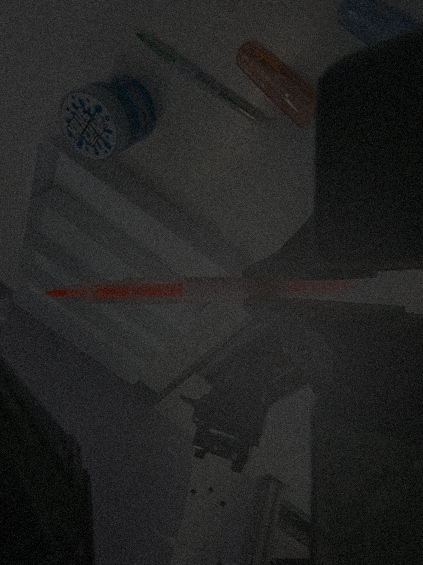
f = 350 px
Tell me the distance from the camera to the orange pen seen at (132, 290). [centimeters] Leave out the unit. 12.2
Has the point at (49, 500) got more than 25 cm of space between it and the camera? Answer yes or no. no
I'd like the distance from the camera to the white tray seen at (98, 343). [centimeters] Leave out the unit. 63.4
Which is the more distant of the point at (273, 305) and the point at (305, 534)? point at (305, 534)
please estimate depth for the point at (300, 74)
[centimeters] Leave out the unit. 28.5
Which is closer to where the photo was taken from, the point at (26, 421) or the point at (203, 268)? point at (26, 421)
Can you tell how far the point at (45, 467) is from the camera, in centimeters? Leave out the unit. 10.8
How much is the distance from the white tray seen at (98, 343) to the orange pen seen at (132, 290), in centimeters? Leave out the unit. 55.4
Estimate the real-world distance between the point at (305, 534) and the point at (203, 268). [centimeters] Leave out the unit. 78.1
